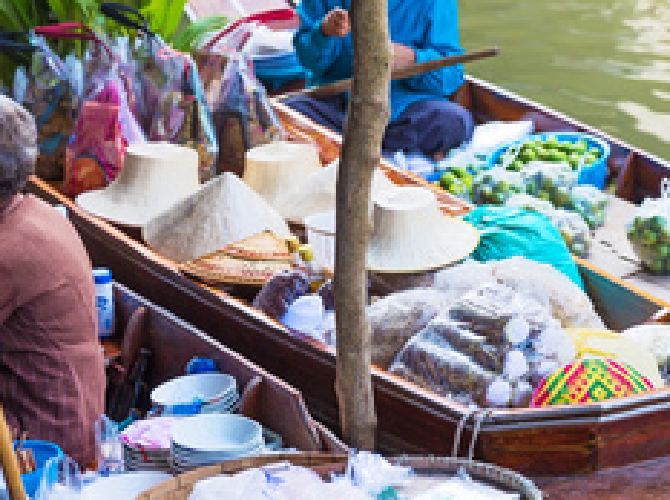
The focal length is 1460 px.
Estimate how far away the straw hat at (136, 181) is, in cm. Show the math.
Edges: (108, 222), (186, 145)
True size ≈ 32.3 cm
Size in the image = √((186 - 108)² + (222 - 145)²) = 110 px
Distance from the camera = focal length × true size / size in the image = 1460 × 32.3 / 110 = 428.7 cm
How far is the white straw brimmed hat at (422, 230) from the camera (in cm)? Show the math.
Edges: (369, 237), (480, 237)
True size ≈ 30.0 cm
Size in the image = 480 - 369 = 111 px
Distance from the camera = focal length × true size / size in the image = 1460 × 30.0 / 111 = 394.6 cm
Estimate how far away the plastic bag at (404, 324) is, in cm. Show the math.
Edges: (438, 291), (372, 363)
True size ≈ 24.5 cm
Size in the image = √((438 - 372)² + (363 - 291)²) = 98 px
Distance from the camera = focal length × true size / size in the image = 1460 × 24.5 / 98 = 365.0 cm
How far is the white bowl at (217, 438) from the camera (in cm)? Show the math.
Edges: (170, 441), (263, 432)
True size ≈ 20.6 cm
Size in the image = √((263 - 170)² + (441 - 432)²) = 93 px
Distance from the camera = focal length × true size / size in the image = 1460 × 20.6 / 93 = 323.4 cm
